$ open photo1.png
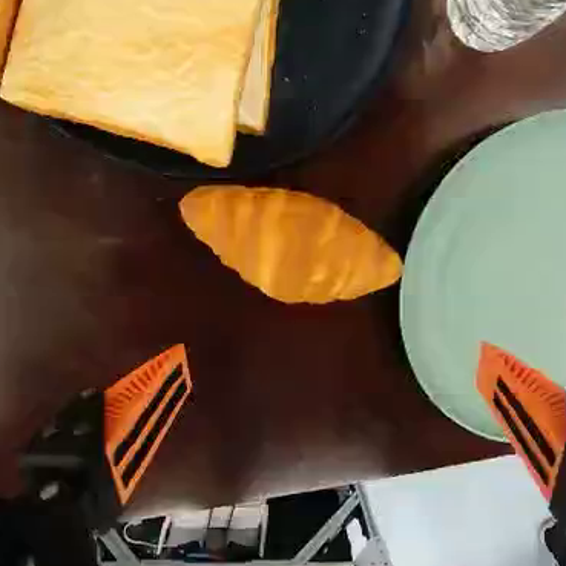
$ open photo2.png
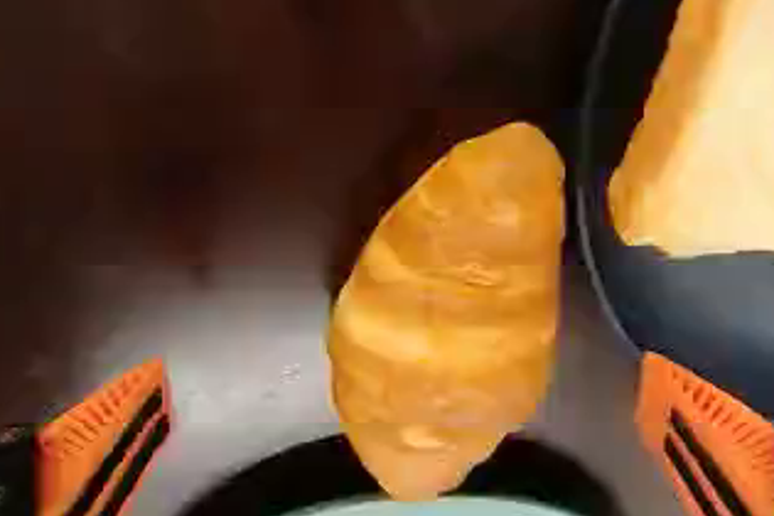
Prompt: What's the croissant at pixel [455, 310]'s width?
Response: Approx. 65 mm

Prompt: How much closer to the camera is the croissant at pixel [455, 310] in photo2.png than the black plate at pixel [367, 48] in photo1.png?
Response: 66 mm

